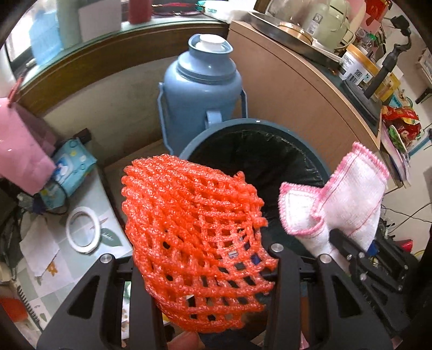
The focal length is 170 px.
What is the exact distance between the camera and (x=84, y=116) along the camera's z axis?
0.299m

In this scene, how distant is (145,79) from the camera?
0.339 metres

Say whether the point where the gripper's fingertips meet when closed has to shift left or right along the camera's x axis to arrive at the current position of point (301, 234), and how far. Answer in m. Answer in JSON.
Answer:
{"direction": "right", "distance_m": 0.077}

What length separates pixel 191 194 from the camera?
0.288 feet

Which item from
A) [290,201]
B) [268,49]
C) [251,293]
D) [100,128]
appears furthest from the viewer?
[100,128]

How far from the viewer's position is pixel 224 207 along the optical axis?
0.093 meters

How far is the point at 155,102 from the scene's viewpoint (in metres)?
0.429

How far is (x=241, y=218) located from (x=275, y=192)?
0.288m

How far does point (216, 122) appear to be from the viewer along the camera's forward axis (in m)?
0.260

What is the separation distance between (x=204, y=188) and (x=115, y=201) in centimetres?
46.2

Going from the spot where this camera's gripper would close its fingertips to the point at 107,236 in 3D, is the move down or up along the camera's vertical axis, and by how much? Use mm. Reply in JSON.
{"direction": "down", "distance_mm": 93}

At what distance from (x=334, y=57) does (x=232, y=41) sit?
24.2cm

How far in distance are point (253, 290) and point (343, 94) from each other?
314 millimetres

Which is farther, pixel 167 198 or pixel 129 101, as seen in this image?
pixel 129 101

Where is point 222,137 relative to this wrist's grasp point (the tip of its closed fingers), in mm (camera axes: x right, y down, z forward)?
(11, -89, 100)

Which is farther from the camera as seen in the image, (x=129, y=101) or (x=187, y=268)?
(x=129, y=101)

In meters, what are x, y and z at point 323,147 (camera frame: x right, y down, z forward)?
(0.207, -0.052, 0.265)

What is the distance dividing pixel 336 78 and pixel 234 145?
0.269m

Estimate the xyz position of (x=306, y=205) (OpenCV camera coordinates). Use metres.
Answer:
(0.089, 0.030, 0.143)

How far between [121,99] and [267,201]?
451 mm

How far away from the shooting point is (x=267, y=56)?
0.255 metres

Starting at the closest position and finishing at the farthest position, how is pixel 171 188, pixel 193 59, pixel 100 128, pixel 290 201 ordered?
pixel 171 188 → pixel 290 201 → pixel 193 59 → pixel 100 128

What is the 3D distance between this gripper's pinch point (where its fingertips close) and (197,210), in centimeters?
4.9

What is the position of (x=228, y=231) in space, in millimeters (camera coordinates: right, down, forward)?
(7, 30, 86)

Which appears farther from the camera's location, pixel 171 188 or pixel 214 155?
pixel 214 155

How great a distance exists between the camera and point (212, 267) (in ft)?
0.232

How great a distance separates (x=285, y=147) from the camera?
26.6 cm
